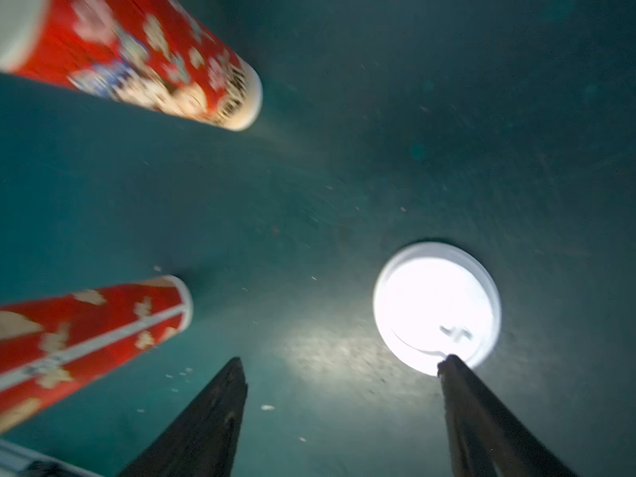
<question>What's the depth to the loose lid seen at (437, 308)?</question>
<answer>approximately 18.7cm</answer>
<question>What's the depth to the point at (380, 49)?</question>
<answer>approximately 20.5cm</answer>
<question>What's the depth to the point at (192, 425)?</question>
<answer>approximately 7.1cm</answer>
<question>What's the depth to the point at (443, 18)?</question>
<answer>approximately 18.5cm</answer>
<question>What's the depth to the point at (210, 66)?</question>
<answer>approximately 19.6cm</answer>
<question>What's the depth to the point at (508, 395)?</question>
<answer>approximately 18.6cm</answer>
